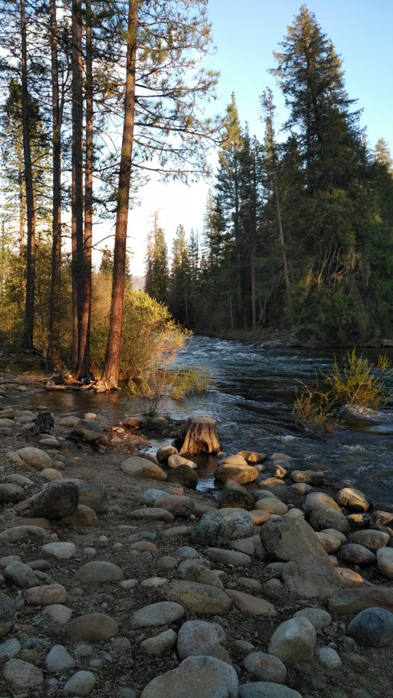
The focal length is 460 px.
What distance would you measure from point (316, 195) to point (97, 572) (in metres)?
25.8

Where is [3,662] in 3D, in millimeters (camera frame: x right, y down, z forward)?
(-770, 1255, 1842)

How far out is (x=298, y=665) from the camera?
2152mm

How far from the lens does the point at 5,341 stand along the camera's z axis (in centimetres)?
1725

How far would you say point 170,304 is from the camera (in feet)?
172

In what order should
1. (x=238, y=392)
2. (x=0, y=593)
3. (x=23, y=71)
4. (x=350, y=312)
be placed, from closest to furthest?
(x=0, y=593) → (x=238, y=392) → (x=23, y=71) → (x=350, y=312)

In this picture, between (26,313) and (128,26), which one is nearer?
(128,26)

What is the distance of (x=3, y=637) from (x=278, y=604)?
59.9 inches

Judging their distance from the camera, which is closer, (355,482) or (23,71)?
(355,482)

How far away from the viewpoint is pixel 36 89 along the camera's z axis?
15.0 meters

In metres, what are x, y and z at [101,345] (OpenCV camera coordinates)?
(-2.77, -0.11, 13.41)

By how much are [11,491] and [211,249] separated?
169 feet

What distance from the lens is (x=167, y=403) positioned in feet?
34.2

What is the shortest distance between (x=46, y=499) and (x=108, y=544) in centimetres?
60

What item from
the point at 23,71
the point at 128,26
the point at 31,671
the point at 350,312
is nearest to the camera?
the point at 31,671

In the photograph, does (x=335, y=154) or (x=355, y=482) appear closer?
(x=355, y=482)

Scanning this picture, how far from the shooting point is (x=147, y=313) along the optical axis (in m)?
13.6

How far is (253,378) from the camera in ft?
47.2

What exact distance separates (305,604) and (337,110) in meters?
26.8

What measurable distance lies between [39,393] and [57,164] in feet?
24.1

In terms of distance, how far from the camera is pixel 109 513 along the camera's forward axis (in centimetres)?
400

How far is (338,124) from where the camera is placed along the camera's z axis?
967 inches

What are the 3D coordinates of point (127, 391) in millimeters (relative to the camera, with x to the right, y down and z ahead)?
(-1708, 1062, 11484)
